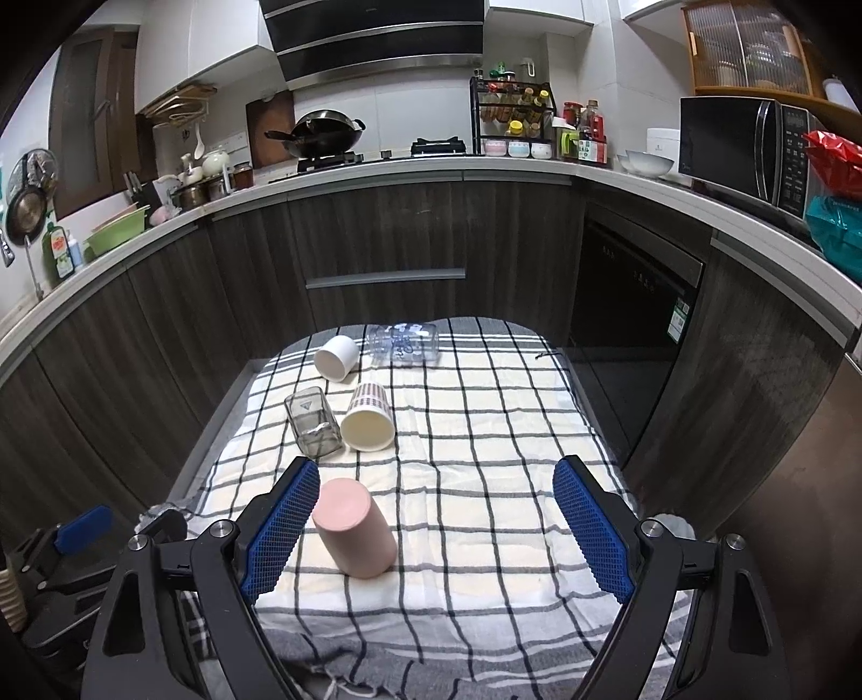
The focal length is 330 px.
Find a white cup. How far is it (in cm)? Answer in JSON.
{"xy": [336, 358], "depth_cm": 55.0}
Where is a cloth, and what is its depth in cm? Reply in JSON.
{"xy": [489, 603], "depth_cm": 27.6}
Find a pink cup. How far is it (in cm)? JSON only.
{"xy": [351, 526], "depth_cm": 25.2}
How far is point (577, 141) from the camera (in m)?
0.886
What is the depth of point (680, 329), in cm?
52.0
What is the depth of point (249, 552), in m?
0.064
